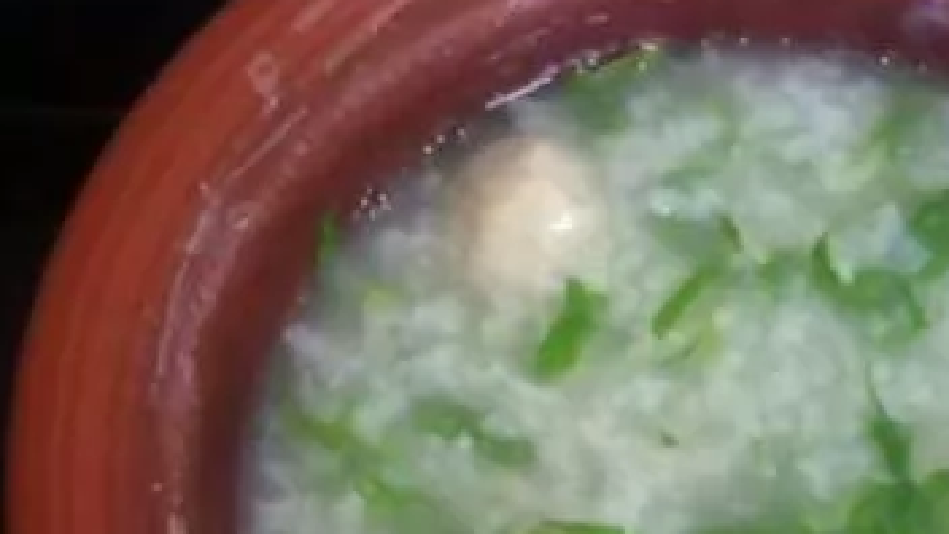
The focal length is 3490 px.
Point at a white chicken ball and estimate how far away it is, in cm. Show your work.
Position in the image: (527, 217)
Opposite edges: (478, 287), (572, 152)
Span in the image = sqrt((572 - 478)^2 + (287 - 152)^2) = 165 px
Actual span: about 3.0 cm
Distance from the camera = focal length * actual span / span in the image = 3490 * 3.0 / 165 = 63.5 cm
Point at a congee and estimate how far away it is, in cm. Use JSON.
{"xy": [748, 516], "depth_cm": 63.0}
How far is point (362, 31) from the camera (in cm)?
61.3
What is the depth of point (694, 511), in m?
0.63
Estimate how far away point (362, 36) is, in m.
0.61
